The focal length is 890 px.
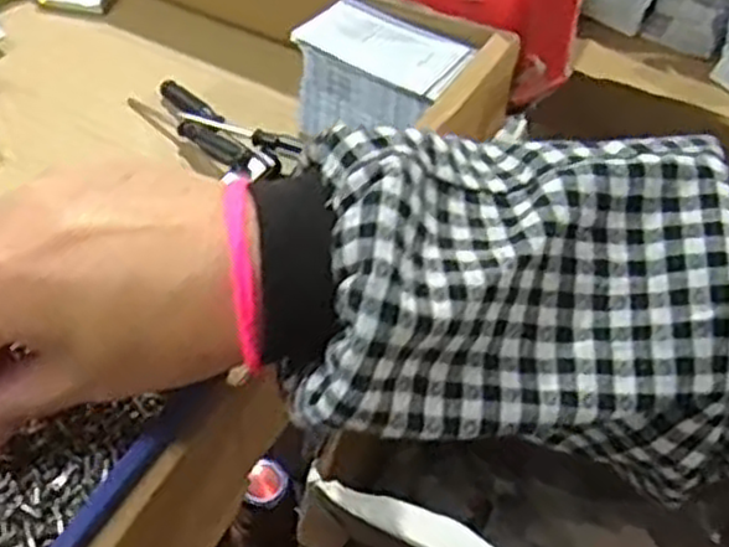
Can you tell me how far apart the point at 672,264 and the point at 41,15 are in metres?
0.392

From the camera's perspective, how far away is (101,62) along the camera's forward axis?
0.472m

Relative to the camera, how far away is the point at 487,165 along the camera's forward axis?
270mm

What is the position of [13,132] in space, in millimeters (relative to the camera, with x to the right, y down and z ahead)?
(-180, -72, 436)

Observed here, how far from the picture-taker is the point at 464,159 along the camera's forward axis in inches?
10.39

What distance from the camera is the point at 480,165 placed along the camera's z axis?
269mm

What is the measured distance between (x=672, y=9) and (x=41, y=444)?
2.194 ft

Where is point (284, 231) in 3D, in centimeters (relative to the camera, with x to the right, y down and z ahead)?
(-2.3, -1.2, 24.7)

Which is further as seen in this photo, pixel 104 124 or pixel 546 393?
pixel 104 124

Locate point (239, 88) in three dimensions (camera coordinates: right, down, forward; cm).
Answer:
(-6.7, -9.8, 46.6)

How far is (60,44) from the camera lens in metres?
0.478

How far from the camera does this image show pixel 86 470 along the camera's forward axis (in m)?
0.279

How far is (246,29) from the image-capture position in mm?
499

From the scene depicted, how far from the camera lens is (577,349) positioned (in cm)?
24.4

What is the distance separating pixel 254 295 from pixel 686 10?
659mm

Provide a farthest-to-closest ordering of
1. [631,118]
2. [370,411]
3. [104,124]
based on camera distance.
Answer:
[631,118] → [104,124] → [370,411]

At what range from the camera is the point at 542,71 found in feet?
1.498

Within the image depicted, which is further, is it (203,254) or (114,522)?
(114,522)

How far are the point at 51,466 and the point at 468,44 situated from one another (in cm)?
28.1

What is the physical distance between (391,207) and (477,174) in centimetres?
4.9

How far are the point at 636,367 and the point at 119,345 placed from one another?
13.5cm

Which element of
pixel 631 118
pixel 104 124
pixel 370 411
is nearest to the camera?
pixel 370 411

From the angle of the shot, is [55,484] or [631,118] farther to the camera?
[631,118]
